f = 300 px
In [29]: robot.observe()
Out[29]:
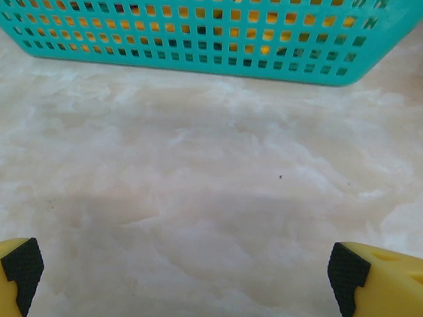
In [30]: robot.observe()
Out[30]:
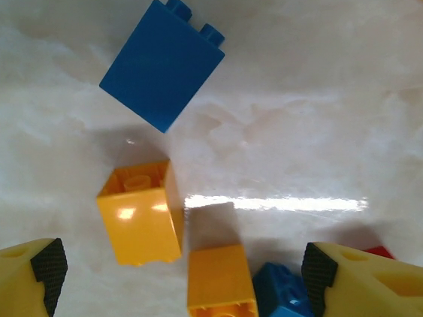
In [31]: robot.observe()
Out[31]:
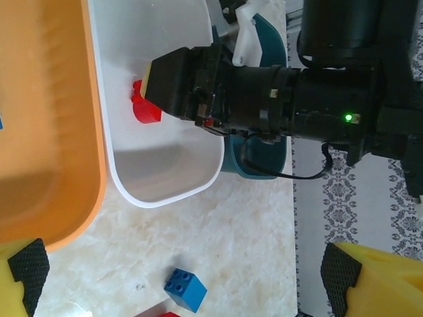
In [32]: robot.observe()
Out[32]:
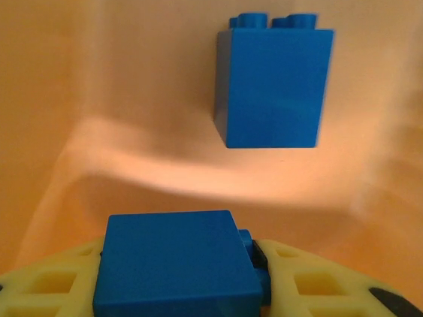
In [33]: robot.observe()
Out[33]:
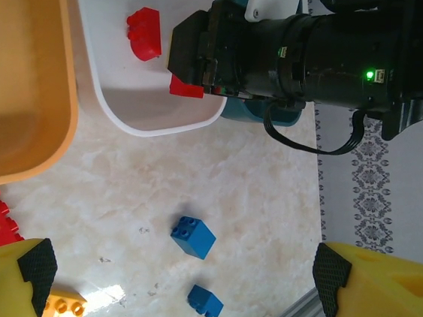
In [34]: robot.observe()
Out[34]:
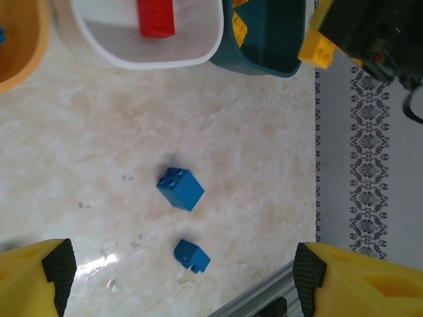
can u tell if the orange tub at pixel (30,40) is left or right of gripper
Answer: left
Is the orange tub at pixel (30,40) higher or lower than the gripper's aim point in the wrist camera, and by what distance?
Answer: up: 49 mm
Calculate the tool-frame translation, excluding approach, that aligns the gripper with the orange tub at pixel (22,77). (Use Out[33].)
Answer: left: 142 mm, then up: 14 mm
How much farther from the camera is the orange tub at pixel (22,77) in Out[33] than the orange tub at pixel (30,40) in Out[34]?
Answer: 51 mm
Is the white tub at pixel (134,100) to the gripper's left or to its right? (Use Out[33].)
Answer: left
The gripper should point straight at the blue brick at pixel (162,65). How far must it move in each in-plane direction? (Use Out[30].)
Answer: left: 8 mm, then up: 51 mm
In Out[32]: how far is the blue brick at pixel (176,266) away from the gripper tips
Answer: 25 mm
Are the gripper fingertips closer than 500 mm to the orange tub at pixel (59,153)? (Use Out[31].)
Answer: yep
